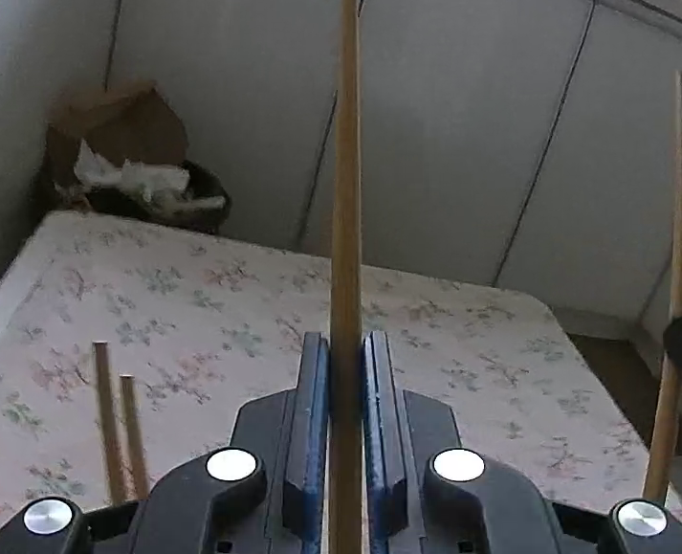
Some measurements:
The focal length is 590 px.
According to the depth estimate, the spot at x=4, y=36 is 51.3 centimetres from the camera.
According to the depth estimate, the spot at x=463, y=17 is 90.0 centimetres from the camera.
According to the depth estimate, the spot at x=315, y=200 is 105.0 centimetres from the camera.
